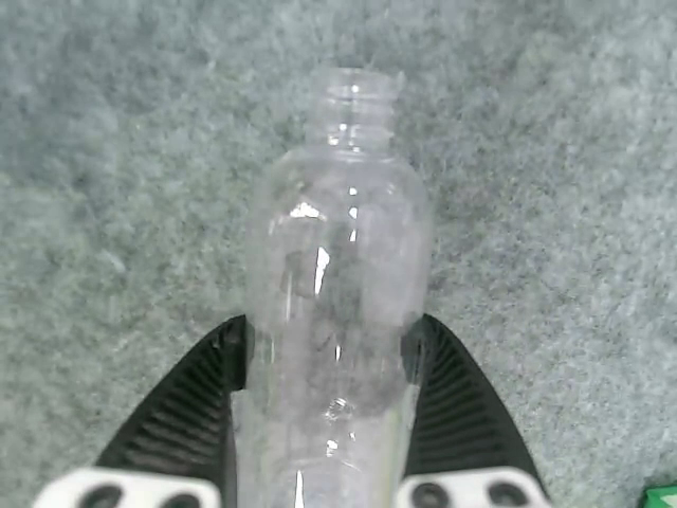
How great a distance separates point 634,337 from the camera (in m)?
0.155

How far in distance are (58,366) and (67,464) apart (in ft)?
0.095

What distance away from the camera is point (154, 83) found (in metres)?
0.110

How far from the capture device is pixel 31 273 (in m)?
0.114

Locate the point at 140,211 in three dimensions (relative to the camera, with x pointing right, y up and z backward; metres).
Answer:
(-0.050, 0.011, -0.116)

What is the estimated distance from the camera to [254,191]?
12.0 cm

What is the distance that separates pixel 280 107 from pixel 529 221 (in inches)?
3.00

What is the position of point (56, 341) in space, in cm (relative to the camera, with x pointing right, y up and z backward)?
(-7.3, -2.2, -12.0)

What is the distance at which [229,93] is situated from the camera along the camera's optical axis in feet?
0.372

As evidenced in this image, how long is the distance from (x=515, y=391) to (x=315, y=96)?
10.8 cm

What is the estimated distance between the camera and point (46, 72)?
105 millimetres

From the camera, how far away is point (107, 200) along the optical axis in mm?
113

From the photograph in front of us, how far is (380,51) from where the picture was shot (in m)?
0.118

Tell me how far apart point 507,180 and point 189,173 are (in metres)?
0.084

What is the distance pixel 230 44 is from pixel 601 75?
0.098 m

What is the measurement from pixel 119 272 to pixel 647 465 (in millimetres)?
186

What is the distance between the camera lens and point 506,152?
0.429 feet

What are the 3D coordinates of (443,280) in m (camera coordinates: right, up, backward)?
(0.027, -0.007, -0.136)
